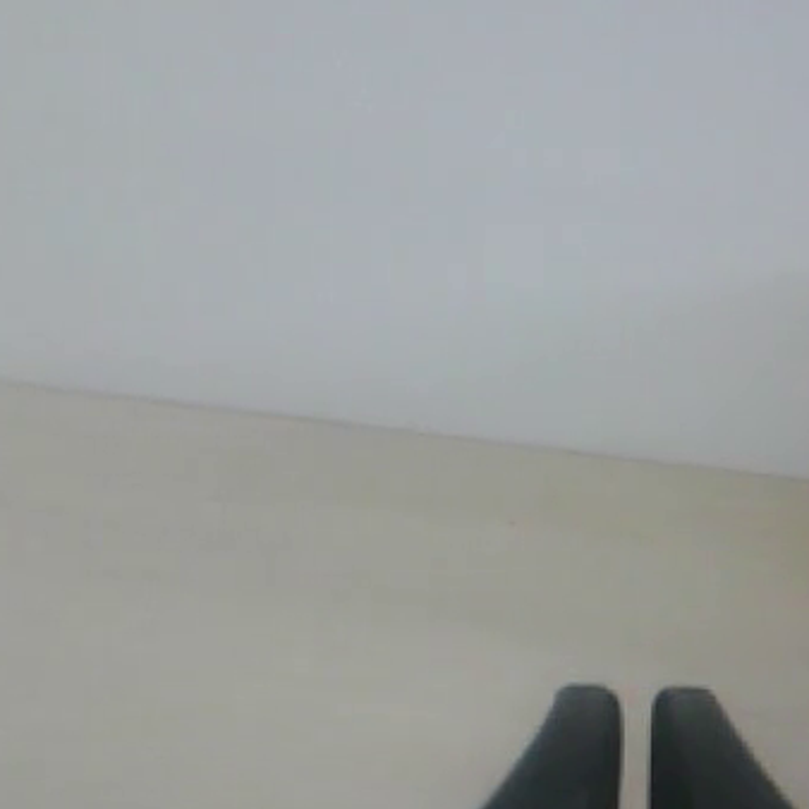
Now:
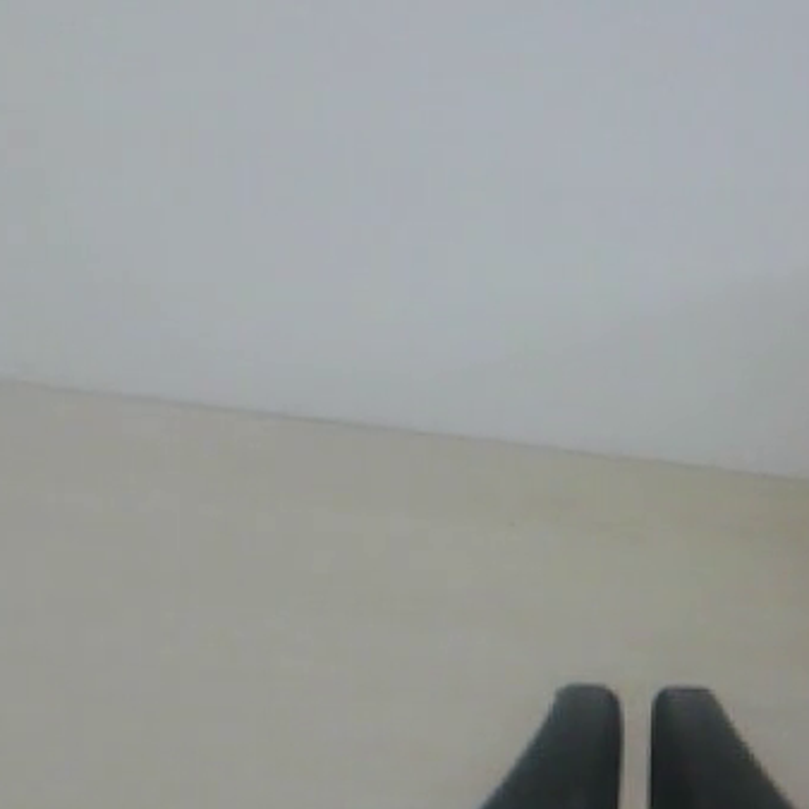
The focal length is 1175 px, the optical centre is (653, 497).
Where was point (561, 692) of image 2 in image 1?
[561, 693]
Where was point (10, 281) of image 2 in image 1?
[9, 282]
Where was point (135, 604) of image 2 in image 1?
[135, 605]
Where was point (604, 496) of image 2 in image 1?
[603, 497]
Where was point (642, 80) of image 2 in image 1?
[642, 81]
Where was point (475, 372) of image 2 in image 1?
[474, 373]
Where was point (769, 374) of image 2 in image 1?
[768, 375]
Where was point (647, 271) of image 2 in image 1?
[646, 272]
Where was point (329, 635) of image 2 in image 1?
[329, 636]
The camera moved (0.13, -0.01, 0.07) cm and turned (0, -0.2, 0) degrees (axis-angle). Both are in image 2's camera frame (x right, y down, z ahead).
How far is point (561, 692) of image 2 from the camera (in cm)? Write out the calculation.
Same point in image 1: (561, 693)
Lens distortion: small
Corrected for the turn = (561, 693) rotated by (0, 0.2, 0) degrees = (565, 693)
Parallax in x = 565 - 561 = 4 px, too small to triangulate
Depth by eye ~ 45.2 cm
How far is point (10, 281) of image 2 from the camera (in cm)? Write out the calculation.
Same point in image 1: (9, 282)
Lens distortion: too large to triangulate
Depth by eye ~ 62.9 cm
